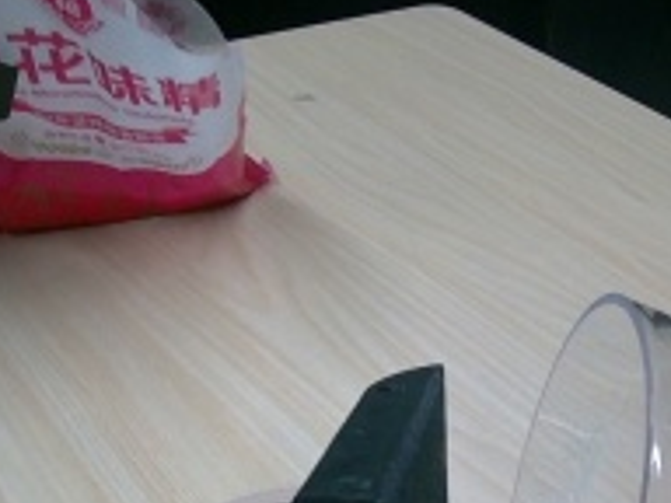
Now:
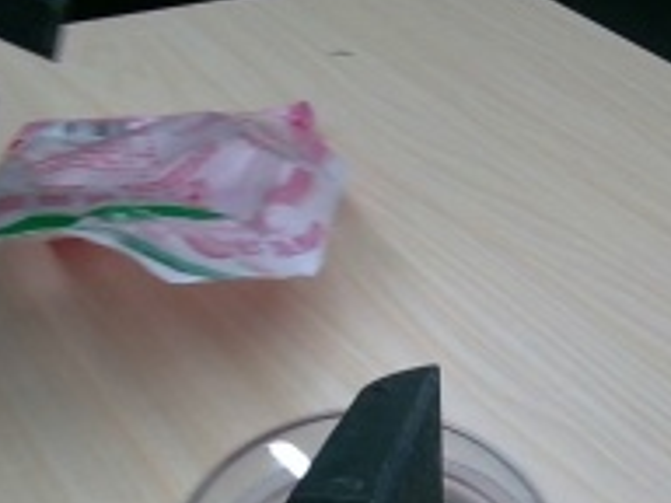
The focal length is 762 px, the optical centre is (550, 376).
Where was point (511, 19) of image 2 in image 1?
[472, 57]
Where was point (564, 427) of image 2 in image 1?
[510, 457]
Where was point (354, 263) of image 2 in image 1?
[311, 303]
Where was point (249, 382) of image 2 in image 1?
[207, 422]
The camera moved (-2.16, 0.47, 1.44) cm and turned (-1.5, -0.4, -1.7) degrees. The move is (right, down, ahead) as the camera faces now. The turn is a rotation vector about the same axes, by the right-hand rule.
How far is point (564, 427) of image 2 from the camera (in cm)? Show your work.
Same point in image 1: (510, 457)
Lens distortion: small
With the camera's turn undone = (510, 457) rotated by (1.5, 0.4, 1.7) degrees = (513, 436)
Shift in x = 513 - 564 = -51 px
Pixels from centre = 513 - 550 = -37 px
Depth = (focal length * move right - pixels from centre * move ahead) / shift = (762 * (-2.16) - (-37) * 1.44) / (-51) = (-1645.92 - (-53.28)) / (-51) = -1592.64 / (-51) = 31.2 cm
